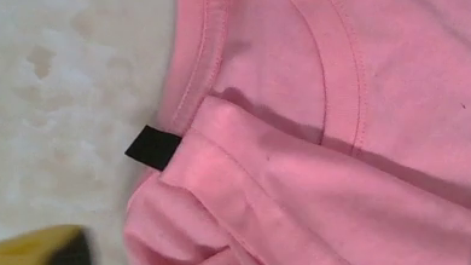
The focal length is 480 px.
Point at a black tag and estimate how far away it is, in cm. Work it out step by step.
Location: (150, 145)
Opposite edges: (136, 137), (172, 155)
Apparent span = √((172 − 136)² + (155 − 137)²) = 40 px
Real span ≈ 1.8 cm
Distance = focal length × real span / apparent span = 480 × 1.8 / 40 = 21.6 cm
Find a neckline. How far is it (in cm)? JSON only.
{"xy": [343, 45], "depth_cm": 22.5}
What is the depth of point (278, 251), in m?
0.21
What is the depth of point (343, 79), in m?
0.23
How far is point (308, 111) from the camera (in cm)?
22.3
